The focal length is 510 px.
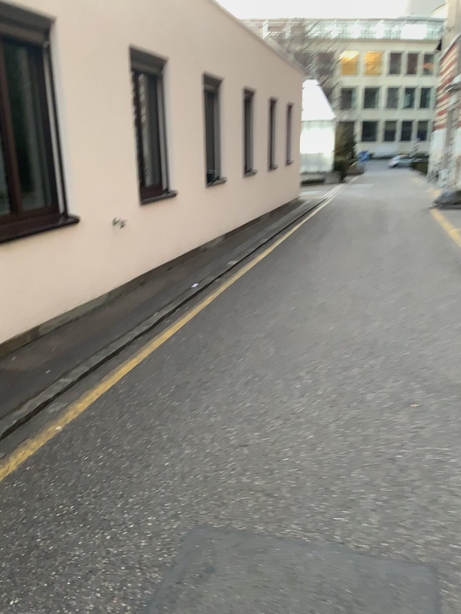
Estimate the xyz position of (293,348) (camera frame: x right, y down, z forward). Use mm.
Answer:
(542, 407, 4367)

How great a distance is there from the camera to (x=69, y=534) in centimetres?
223

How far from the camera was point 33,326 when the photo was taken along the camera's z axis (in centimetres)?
446

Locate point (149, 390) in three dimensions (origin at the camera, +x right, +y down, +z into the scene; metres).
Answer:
(-0.58, 0.65, 3.66)

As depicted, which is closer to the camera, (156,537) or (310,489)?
(156,537)

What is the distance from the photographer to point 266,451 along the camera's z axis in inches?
112

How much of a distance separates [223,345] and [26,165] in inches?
90.9

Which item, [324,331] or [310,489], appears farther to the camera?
[324,331]

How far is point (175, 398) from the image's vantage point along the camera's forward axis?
139 inches

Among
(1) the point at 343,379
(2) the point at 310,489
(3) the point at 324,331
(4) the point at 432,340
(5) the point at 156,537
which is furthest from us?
(3) the point at 324,331

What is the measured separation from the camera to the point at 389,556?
2.06m

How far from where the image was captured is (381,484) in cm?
251

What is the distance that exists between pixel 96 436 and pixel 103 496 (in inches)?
24.0

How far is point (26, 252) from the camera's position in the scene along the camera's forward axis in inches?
169

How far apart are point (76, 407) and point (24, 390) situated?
480 mm

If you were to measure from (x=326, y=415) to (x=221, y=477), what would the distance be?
0.92 meters

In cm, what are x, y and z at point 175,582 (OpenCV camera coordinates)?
(-21, 109, 196)

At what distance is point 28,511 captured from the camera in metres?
2.39

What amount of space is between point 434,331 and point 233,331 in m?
1.83

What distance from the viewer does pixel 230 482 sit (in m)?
2.57

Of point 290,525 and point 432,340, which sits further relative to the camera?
point 432,340

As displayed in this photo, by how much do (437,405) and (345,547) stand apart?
1.50 metres

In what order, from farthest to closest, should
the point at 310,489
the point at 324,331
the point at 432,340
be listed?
the point at 324,331
the point at 432,340
the point at 310,489
